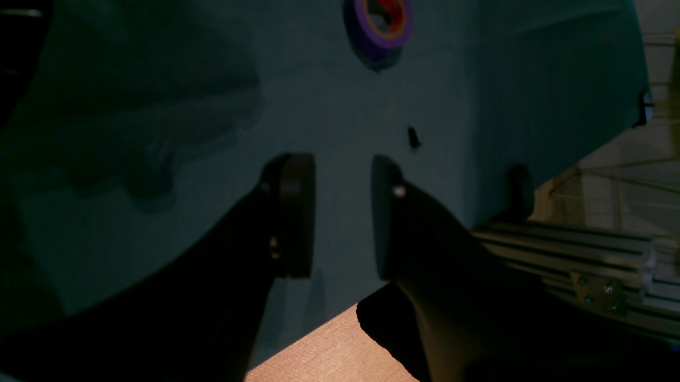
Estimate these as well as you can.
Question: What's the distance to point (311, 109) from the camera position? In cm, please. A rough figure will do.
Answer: 19 cm.

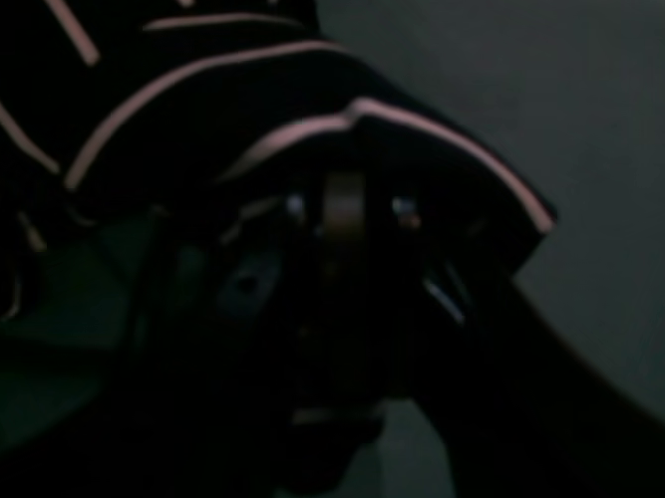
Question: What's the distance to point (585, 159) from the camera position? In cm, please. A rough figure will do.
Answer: 26 cm.

